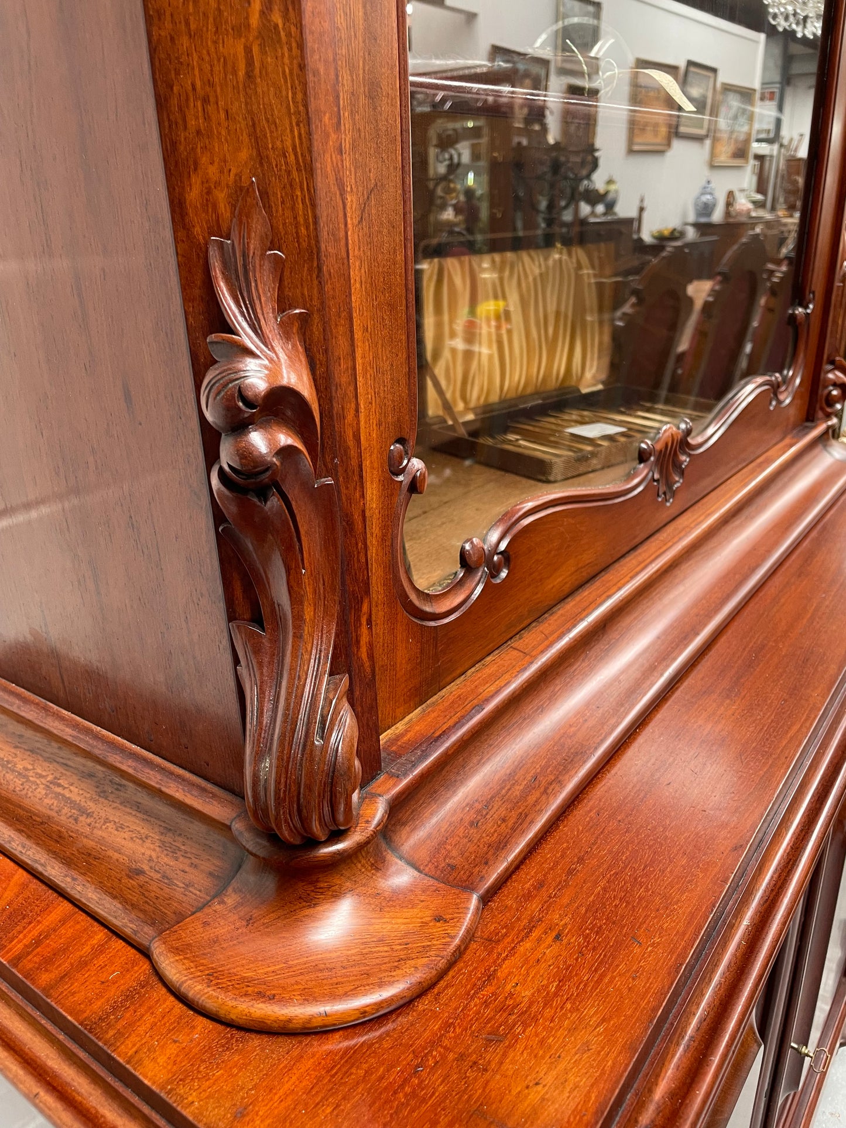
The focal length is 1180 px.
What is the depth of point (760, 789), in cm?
56.9
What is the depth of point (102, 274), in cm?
46.2
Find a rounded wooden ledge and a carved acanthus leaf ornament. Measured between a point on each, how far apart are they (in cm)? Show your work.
Rounded wooden ledge: at (317, 943), depth ≈ 46.8 cm
Carved acanthus leaf ornament: at (277, 542), depth ≈ 44.4 cm
Difference across the image ≈ 16.0 cm
Depth difference = 46.8 - 44.4 = 2.4 cm
Straight-line distance = sqrt(difference across the image^2 + depth difference^2) = sqrt(16.0^2 + 2.4^2) = 16.2 cm
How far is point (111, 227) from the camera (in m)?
0.45
